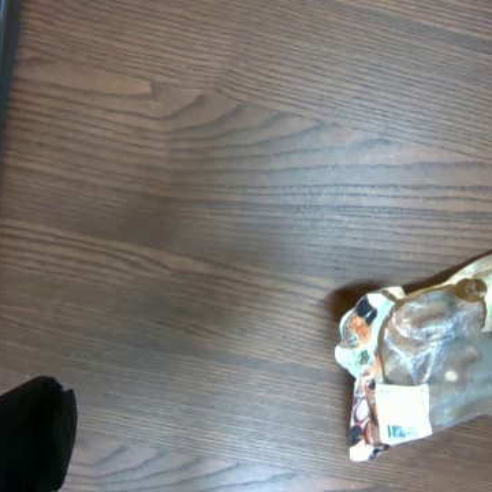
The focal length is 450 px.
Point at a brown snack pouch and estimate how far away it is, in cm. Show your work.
Location: (433, 340)
Opposite edges: (444, 282), (484, 412)
Size in pixels = √((484 − 444)² + (412 − 282)²) = 136 px
Actual size ≈ 10.7 cm
Depth = focal length × actual size / size in pixels = 450 × 10.7 / 136 = 35.4 cm
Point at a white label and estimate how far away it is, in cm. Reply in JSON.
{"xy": [399, 401], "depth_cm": 33.1}
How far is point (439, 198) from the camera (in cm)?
35.5
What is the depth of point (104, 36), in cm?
32.3
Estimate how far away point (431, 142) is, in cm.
35.0
